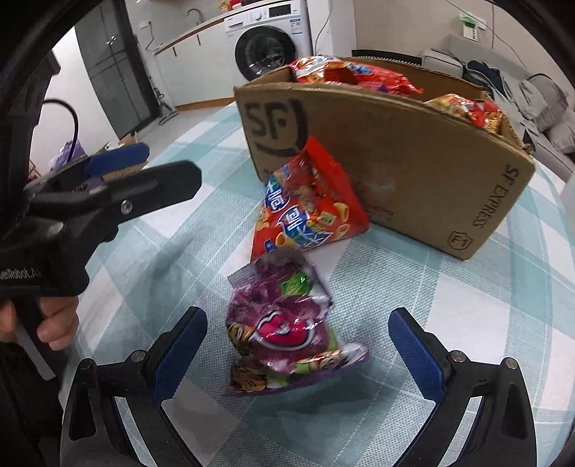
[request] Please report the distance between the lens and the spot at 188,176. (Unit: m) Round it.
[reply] 0.10
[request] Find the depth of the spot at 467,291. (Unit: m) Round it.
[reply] 0.12
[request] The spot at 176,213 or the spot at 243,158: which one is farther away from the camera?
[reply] spot at 243,158
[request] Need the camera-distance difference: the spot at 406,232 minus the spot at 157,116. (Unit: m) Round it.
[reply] -1.86
